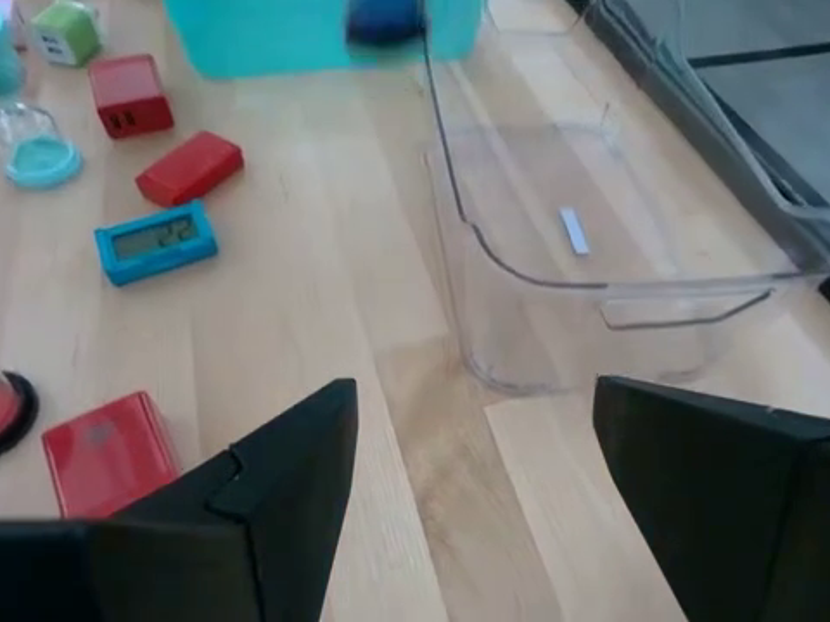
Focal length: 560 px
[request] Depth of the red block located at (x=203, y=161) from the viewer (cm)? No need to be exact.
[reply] Estimated at 37 cm.
